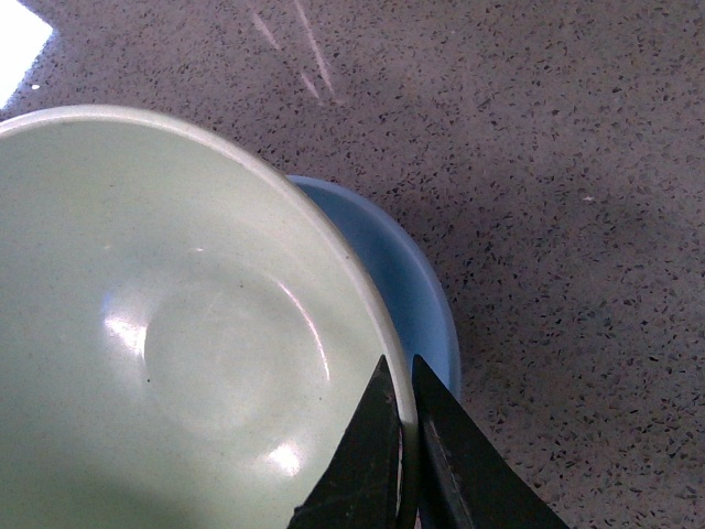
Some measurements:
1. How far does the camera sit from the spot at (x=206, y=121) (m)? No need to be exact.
The spot at (x=206, y=121) sits about 0.24 m away.
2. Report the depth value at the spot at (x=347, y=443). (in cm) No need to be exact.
I'd estimate 7 cm.
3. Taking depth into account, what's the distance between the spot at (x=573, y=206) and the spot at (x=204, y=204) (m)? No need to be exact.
I get 0.14 m.
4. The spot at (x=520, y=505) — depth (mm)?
Depth: 60 mm.
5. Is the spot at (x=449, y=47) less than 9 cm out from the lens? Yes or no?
No.
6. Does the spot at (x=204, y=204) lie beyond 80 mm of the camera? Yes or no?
Yes.
